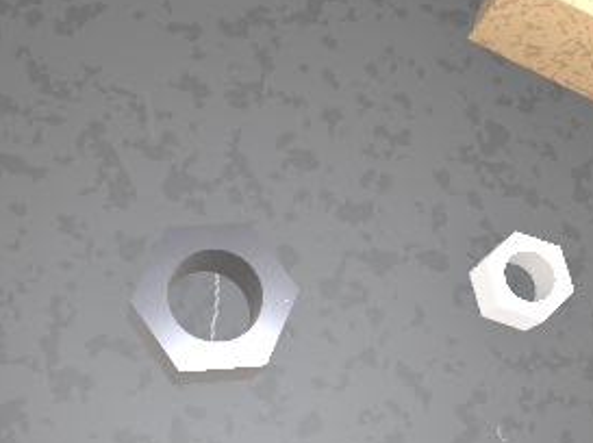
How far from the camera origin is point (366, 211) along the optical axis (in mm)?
235

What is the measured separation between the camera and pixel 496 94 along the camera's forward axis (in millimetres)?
254

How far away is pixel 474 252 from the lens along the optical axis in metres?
0.237

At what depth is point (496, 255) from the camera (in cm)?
22.7

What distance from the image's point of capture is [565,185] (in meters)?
0.249

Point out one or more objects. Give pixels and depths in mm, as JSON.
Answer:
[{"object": "nut", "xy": [224, 259], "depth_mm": 211}]

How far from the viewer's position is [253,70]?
24.1 cm

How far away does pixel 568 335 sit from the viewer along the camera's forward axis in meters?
0.235

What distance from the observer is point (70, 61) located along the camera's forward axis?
23.1 cm
